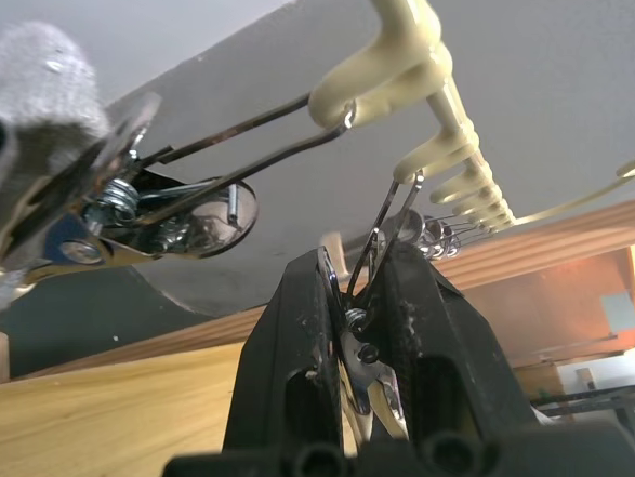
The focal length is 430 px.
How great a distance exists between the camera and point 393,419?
83 mm

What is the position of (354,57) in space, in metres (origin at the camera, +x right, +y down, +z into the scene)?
(0.006, -0.029, 0.068)

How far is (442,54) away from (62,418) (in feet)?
0.91

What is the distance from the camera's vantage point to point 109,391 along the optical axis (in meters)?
0.27

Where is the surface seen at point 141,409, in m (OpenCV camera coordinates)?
(-0.119, 0.115, 0.289)

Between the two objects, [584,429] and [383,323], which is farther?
[383,323]

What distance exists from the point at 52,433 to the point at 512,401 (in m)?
0.26

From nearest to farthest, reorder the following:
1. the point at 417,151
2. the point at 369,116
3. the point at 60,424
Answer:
1. the point at 369,116
2. the point at 417,151
3. the point at 60,424

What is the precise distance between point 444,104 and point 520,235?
413 mm

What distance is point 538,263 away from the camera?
0.44m

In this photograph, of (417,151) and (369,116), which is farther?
(417,151)

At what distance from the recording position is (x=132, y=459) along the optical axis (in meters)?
0.27

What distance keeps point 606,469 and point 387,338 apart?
43mm

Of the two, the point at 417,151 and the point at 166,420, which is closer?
the point at 417,151

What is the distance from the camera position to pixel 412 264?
0.09m

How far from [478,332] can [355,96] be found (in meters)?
0.04

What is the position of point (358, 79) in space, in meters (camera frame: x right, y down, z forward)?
(0.007, -0.025, 0.068)

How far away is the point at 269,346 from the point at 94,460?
0.25 m

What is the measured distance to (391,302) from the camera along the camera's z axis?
76mm

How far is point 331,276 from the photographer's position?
9.4cm

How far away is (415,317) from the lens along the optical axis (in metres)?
0.07

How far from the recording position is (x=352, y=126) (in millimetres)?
77

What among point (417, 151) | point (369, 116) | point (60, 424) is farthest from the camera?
point (60, 424)
